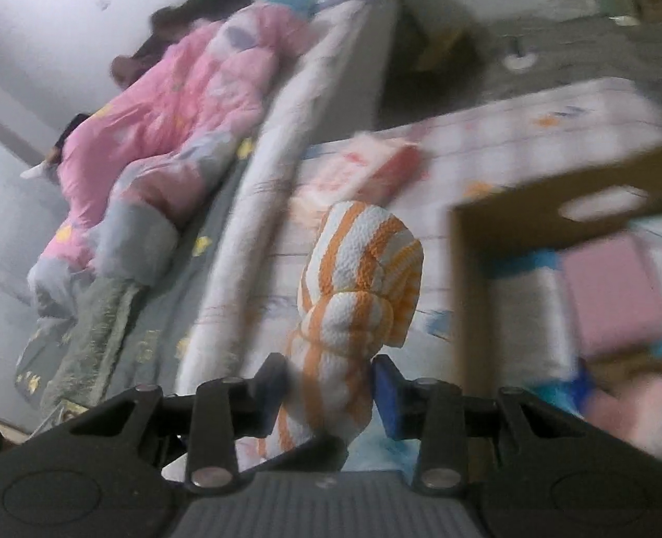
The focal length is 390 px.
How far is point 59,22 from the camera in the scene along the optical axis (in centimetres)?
190.3

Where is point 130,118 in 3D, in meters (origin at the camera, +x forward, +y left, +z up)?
(1.094, 0.656, 0.498)

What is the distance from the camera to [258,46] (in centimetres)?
96.3

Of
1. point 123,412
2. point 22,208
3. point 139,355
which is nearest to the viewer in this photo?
point 123,412

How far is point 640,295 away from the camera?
10.17 inches

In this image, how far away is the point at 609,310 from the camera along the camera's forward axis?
27.3 centimetres

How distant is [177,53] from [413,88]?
857 millimetres

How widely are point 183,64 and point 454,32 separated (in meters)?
1.013

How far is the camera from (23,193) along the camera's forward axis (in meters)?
2.229

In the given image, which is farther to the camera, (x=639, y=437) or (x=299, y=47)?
(x=299, y=47)

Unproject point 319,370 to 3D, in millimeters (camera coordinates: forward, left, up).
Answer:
(119, 4, -31)

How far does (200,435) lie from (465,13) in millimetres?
1872

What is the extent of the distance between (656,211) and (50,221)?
10.590ft

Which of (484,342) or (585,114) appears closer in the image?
(484,342)

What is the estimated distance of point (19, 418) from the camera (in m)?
1.933

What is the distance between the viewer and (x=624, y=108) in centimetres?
35.0

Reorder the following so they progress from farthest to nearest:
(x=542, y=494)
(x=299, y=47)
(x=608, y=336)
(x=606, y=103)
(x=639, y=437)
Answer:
(x=299, y=47), (x=606, y=103), (x=608, y=336), (x=639, y=437), (x=542, y=494)

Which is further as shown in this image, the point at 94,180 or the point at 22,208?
the point at 22,208

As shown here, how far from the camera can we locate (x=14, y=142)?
2631 mm

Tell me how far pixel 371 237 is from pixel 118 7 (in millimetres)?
2726

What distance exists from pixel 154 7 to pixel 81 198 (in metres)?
1.563

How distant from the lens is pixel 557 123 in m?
0.402

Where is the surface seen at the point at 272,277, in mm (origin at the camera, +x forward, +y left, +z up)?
(583, 88, -12)
